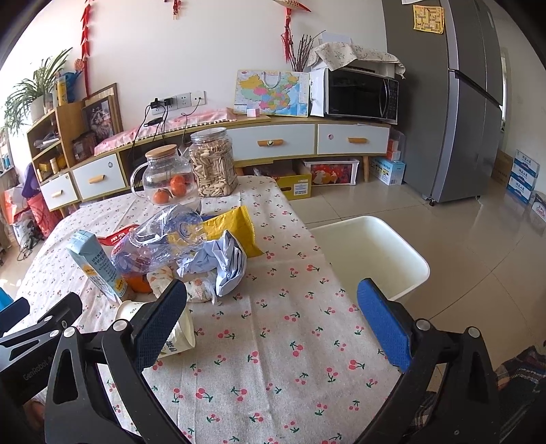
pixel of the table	(273,359)
